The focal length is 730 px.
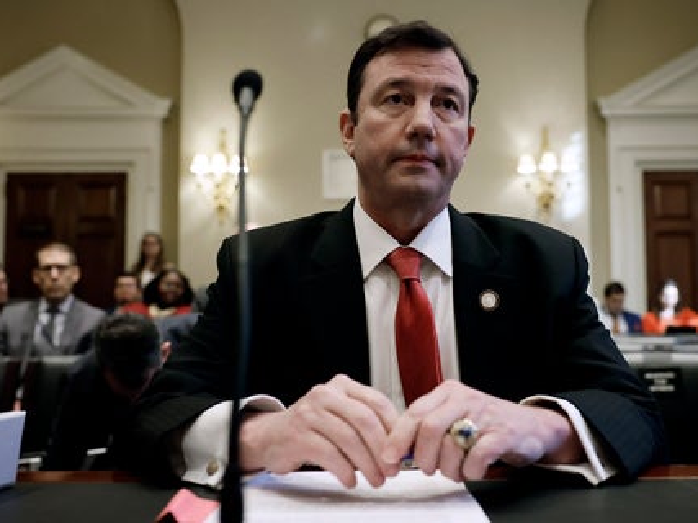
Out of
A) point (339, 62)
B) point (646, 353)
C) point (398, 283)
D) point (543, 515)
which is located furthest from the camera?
point (339, 62)

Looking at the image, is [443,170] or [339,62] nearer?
[443,170]

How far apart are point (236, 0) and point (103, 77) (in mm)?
1506

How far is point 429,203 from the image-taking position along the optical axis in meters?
1.28

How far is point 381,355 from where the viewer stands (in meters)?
1.27

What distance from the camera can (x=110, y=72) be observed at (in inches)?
281

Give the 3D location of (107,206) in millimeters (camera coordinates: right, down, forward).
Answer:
(-2365, -536, 7195)

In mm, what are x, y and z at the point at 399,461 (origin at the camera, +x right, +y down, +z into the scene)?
(56, 220, 794)

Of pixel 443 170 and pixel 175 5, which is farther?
pixel 175 5

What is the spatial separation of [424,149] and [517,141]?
566 centimetres

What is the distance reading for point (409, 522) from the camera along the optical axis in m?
0.69

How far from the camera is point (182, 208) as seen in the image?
22.3 feet

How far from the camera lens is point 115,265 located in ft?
23.5

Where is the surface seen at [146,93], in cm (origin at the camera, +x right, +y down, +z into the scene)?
(-195, -162, 708)

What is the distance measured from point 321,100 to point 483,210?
179 cm

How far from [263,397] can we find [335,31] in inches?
245

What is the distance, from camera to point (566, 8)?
6.69 meters

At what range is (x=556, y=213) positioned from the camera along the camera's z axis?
21.7 feet

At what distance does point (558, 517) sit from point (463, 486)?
0.15 meters

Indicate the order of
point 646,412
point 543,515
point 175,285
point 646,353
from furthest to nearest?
1. point 175,285
2. point 646,353
3. point 646,412
4. point 543,515

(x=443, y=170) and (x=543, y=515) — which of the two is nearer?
(x=543, y=515)

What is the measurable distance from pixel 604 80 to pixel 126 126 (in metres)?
4.67

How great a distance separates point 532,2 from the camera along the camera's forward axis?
6.73m
